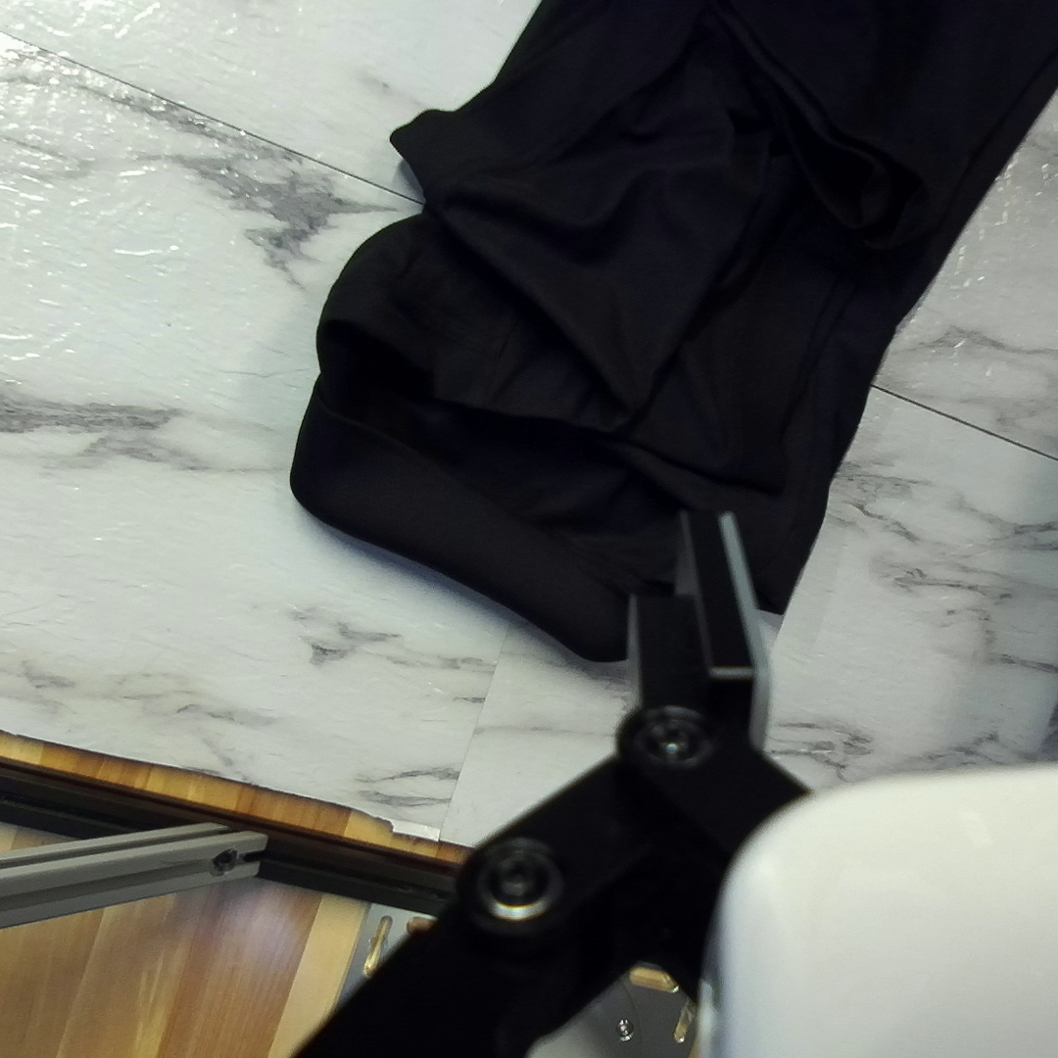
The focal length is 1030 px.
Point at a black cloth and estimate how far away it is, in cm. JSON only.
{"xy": [705, 177], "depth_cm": 45.3}
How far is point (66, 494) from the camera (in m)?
0.430
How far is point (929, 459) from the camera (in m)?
0.534
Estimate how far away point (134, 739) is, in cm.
44.9
